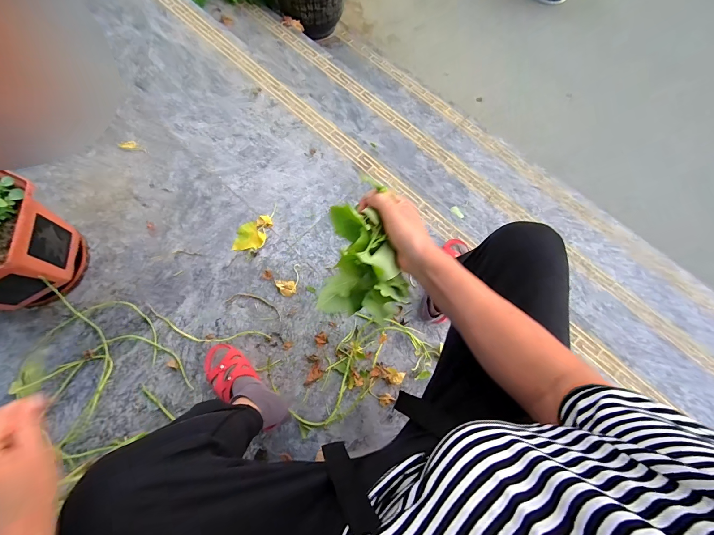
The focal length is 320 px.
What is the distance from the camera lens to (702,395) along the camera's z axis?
0.841 meters

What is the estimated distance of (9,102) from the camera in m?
1.292

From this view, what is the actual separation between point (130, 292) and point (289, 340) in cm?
43.9

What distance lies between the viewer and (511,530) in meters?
0.195

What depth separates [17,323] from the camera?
31.97 inches

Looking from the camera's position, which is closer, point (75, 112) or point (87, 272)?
point (87, 272)

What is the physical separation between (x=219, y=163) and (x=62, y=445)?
0.786 meters

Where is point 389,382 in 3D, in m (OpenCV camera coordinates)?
(0.077, 0.270, 0.749)

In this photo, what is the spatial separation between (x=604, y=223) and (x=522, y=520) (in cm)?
126.5

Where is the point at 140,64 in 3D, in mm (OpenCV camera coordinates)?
(-737, -694, 1088)

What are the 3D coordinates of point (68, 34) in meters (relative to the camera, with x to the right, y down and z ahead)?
(-1.230, -0.995, 1.360)

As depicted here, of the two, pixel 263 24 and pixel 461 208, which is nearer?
pixel 461 208

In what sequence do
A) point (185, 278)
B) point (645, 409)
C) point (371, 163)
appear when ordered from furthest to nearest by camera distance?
1. point (371, 163)
2. point (185, 278)
3. point (645, 409)

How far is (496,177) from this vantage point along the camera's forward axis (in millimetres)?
1257

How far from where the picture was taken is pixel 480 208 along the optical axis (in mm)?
1045

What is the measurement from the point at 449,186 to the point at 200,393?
3.075 ft

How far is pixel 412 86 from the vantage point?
140.2cm

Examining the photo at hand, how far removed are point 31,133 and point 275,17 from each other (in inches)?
44.42

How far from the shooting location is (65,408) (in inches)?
29.49

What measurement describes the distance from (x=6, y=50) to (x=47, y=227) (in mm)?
1194

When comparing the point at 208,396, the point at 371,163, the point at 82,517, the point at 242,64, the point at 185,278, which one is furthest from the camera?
the point at 242,64

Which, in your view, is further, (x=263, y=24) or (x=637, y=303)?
(x=263, y=24)

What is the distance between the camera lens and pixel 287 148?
0.975 meters
